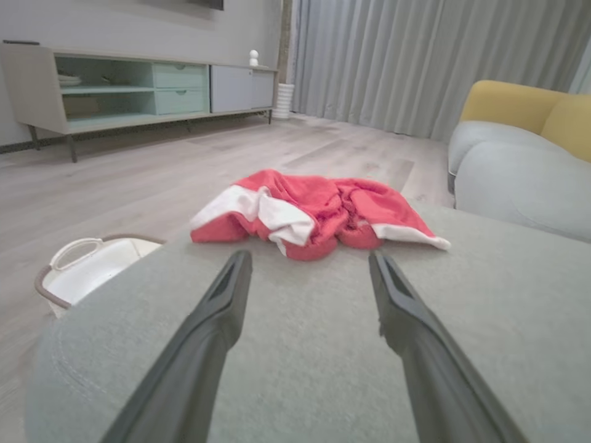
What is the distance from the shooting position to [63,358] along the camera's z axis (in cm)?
19.6

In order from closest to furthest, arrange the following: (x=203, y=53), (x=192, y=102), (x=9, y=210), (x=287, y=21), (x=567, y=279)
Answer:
1. (x=567, y=279)
2. (x=9, y=210)
3. (x=192, y=102)
4. (x=203, y=53)
5. (x=287, y=21)

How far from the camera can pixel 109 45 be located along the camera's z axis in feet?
5.875

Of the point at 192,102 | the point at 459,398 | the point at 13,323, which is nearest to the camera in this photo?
the point at 459,398

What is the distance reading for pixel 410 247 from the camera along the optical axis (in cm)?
33.2

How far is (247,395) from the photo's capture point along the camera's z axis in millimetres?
183

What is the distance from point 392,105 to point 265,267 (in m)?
3.648

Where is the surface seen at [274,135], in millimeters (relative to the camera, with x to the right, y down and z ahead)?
(-172, -720, 2574)

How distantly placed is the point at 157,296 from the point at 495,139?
1.780 metres

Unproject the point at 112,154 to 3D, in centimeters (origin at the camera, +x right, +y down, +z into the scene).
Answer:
(-99.5, -36.4, 167.9)

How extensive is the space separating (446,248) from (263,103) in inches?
108.78

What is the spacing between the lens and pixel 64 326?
221mm

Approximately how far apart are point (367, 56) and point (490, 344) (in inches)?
149.36

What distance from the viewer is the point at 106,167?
1502 mm

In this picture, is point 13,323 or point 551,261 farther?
point 13,323

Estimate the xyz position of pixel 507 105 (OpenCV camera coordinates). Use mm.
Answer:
(1695, -932, 2339)

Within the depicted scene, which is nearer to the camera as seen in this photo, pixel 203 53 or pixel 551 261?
pixel 551 261

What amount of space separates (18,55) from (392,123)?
3247 mm

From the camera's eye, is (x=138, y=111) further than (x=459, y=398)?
Yes

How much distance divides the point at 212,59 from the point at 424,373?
2.910 meters

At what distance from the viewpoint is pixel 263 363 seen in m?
0.201

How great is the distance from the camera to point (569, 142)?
67.91 inches

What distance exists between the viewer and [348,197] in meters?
0.352
